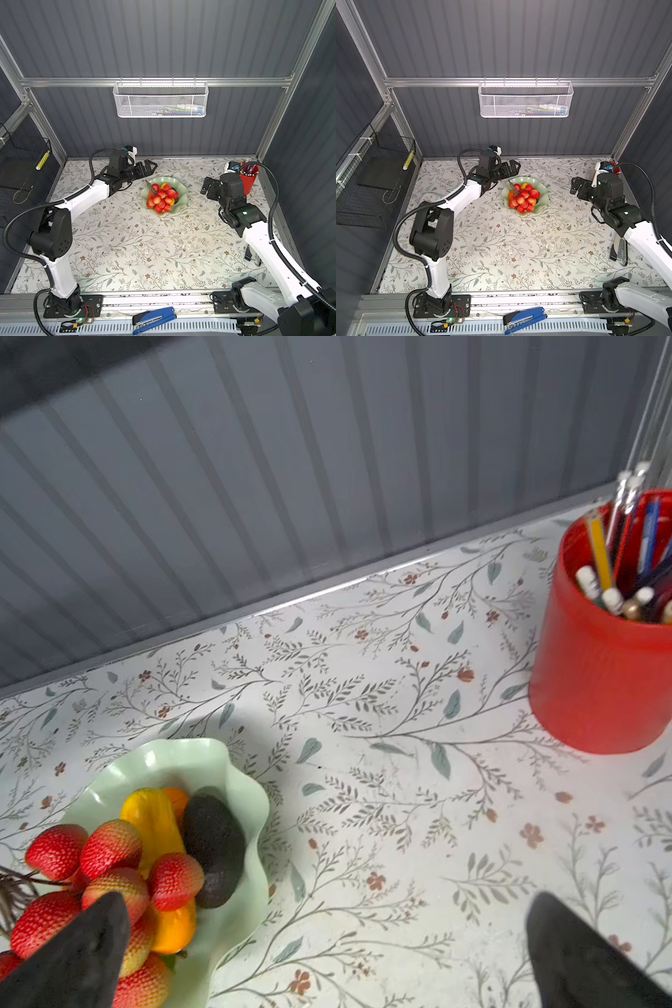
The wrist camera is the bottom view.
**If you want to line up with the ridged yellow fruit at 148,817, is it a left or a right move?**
left

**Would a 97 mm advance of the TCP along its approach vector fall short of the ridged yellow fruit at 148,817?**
yes

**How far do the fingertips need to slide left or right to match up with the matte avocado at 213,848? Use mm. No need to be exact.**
95 left

